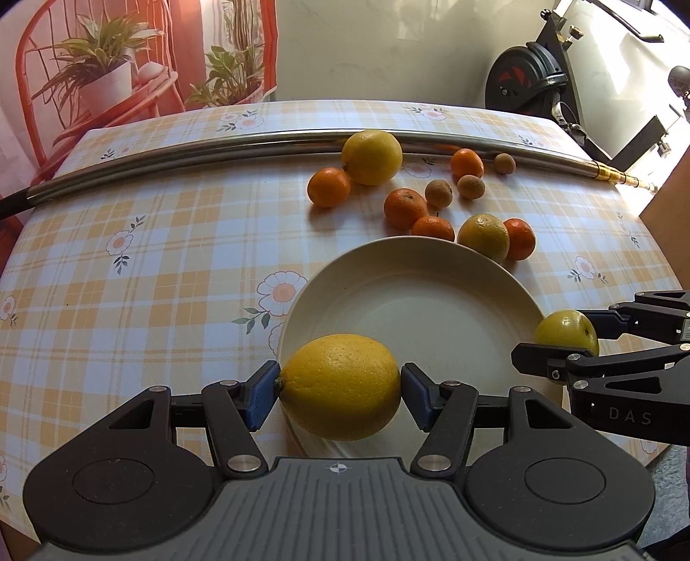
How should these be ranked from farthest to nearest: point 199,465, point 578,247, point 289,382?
point 578,247 → point 289,382 → point 199,465

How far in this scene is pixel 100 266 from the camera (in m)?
0.24

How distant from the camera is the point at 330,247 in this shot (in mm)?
268

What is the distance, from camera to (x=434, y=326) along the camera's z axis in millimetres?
231

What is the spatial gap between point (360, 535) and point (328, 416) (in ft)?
0.29

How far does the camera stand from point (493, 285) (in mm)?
235

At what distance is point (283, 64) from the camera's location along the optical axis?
3.603 ft

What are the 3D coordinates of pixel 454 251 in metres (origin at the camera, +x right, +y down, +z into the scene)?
(0.091, -0.031, 0.241)

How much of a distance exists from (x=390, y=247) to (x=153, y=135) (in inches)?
14.98

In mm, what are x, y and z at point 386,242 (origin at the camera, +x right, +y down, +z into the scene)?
(35, -37, 237)

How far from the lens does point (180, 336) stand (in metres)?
0.22

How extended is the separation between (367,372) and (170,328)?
16.4 cm

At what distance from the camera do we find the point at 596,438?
5.4 cm

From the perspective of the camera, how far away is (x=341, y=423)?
0.421ft

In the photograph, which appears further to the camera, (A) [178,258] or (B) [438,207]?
(B) [438,207]

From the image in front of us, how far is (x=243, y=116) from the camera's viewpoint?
0.39m

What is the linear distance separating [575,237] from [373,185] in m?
0.25

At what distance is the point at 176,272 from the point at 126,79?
60.5 centimetres

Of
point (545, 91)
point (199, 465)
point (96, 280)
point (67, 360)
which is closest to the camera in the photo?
point (199, 465)

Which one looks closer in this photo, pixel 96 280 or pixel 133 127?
pixel 96 280

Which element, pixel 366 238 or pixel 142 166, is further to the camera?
pixel 142 166

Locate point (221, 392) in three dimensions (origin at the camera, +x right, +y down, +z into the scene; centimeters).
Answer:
(-3.7, 3.2, 9.5)

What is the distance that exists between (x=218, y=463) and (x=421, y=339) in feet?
0.61
